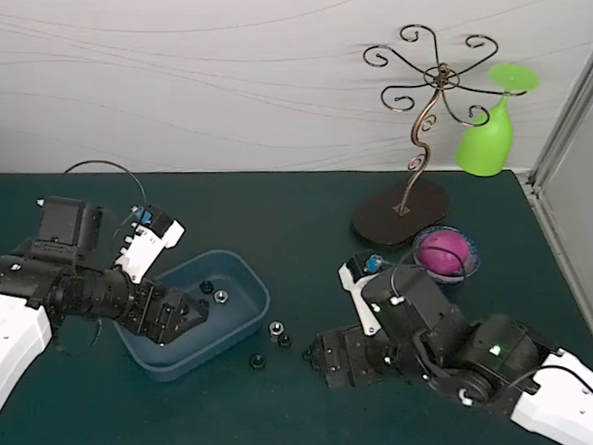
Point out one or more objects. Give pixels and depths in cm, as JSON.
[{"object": "green plastic goblet", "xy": [483, 151], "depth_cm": 97.3}, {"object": "dark metal jewelry stand", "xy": [391, 220], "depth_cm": 115.9}]
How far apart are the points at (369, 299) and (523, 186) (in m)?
0.831
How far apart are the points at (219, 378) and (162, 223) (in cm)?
36.3
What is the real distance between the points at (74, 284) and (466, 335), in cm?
39.0
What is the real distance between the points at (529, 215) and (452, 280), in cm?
29.1
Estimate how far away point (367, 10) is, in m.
0.969
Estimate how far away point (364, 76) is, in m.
1.105
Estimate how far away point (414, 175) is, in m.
1.093
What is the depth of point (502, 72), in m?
0.932
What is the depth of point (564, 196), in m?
1.212
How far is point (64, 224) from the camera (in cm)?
62.9
